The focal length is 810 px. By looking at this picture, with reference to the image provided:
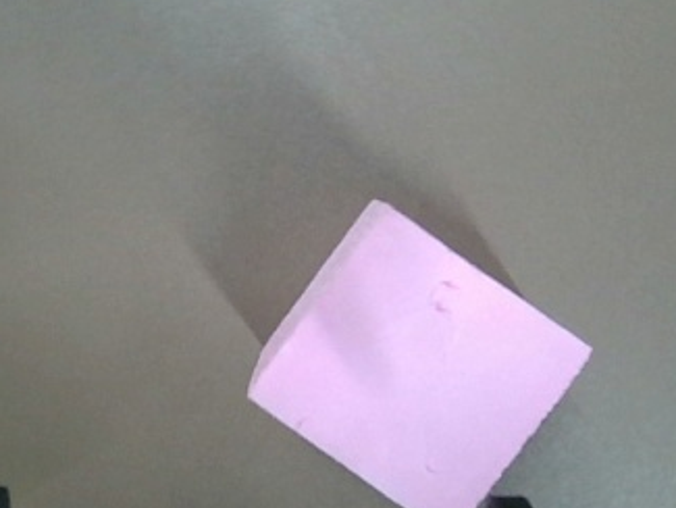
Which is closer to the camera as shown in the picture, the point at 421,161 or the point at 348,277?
the point at 348,277

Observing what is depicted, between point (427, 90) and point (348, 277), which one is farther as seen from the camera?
point (427, 90)

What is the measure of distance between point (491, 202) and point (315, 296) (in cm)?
7.9

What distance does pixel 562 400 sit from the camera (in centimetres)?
26.5

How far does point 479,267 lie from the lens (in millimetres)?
260

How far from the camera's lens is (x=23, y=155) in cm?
25.5

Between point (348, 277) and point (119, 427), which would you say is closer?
point (348, 277)

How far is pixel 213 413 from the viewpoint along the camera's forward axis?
0.867 feet

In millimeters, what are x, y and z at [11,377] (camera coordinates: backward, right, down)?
(-263, -108, 41)

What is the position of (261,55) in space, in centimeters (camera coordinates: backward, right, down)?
(-25.2, -2.4, -6.3)

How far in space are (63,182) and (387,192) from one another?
0.342 ft

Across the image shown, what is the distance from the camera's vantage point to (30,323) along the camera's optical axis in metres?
0.26

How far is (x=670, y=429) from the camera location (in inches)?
10.46

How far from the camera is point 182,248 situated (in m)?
0.26

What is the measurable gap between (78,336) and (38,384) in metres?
0.02

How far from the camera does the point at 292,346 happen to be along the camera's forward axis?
20.1 centimetres

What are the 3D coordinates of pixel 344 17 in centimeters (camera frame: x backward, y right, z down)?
(-25.1, 0.2, -7.4)

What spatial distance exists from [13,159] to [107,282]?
1.96 inches

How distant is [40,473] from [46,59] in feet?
0.45

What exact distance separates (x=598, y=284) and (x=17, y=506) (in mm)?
205

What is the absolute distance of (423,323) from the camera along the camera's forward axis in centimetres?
20.1
